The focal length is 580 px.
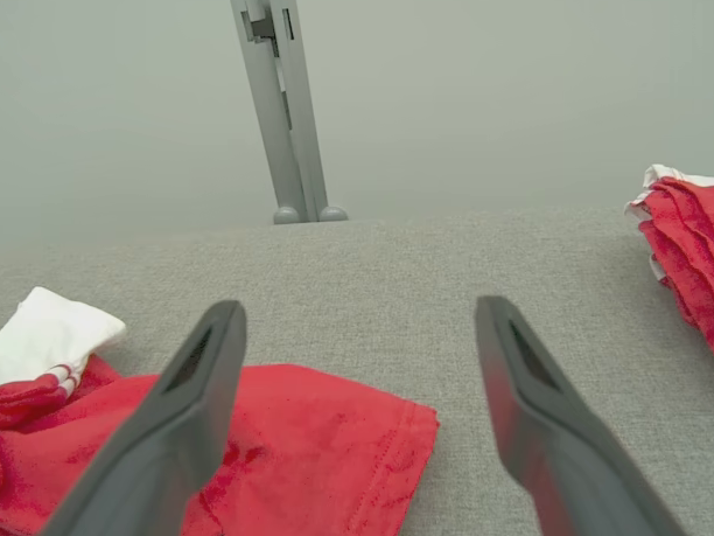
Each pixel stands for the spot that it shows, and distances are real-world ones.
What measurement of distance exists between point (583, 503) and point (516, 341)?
3.3cm

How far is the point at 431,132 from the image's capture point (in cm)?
73.9

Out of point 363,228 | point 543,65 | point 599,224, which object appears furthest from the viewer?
point 543,65

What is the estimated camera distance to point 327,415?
0.236 metres

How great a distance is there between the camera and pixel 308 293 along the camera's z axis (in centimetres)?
39.2

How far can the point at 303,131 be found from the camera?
762mm

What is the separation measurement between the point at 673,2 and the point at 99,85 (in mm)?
705

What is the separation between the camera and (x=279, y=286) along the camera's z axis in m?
0.405

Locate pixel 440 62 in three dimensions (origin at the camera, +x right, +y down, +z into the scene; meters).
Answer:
(0.100, -0.245, 0.691)

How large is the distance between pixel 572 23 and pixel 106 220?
0.693 m

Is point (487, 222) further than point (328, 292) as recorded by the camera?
Yes

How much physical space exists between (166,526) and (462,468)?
210mm

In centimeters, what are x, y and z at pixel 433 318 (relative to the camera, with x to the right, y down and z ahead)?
(4.7, 3.1, 35.3)

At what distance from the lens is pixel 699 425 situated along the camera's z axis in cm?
26.7

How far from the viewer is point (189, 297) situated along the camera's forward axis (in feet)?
1.334

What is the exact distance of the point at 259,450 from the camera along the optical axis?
20.9cm

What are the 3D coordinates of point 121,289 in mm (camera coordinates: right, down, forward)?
(-177, 16, 429)

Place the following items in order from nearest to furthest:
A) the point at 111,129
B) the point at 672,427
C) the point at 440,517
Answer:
the point at 440,517, the point at 672,427, the point at 111,129

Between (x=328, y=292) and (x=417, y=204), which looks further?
(x=417, y=204)

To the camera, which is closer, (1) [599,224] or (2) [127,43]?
(1) [599,224]

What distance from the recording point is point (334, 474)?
22.1 centimetres

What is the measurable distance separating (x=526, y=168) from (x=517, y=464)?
0.710 metres

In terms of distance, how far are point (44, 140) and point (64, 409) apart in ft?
2.228
